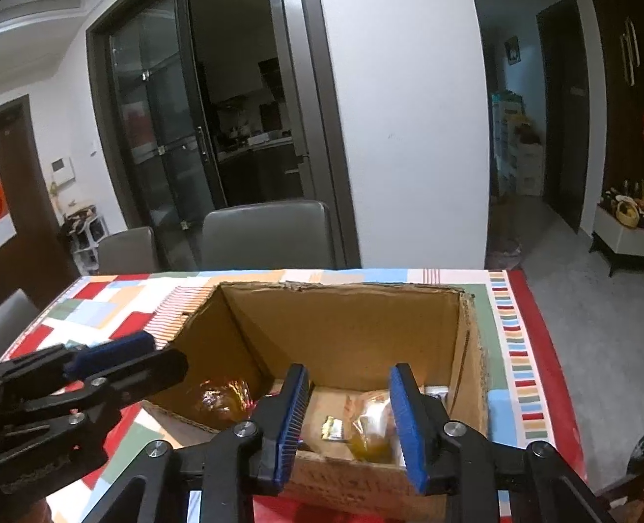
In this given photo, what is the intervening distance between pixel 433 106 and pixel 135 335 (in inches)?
47.65

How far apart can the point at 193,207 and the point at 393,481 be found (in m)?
1.869

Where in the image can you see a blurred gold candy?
(221,394)

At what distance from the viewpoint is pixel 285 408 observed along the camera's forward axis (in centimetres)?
8.6

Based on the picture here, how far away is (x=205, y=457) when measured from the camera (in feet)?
0.204

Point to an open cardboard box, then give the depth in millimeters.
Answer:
(345, 289), 251 millimeters

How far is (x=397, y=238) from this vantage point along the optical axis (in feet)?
4.469

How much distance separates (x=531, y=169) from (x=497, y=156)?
62.2cm

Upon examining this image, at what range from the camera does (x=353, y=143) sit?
1197mm

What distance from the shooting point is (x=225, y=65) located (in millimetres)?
3073

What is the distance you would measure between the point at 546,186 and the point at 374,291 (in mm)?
3429

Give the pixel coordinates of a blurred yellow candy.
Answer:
[374,430]

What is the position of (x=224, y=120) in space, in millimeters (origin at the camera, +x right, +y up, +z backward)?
(-1339, 1923, -3655)

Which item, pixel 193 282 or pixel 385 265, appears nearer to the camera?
pixel 193 282

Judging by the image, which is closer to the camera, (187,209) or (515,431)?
(515,431)

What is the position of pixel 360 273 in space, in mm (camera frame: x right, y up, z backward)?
(72, -22, -561)

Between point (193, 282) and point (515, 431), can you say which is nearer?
point (515, 431)

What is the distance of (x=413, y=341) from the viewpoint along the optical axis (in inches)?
10.06

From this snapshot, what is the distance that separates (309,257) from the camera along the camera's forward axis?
0.656 meters

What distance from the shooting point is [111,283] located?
2.620 feet
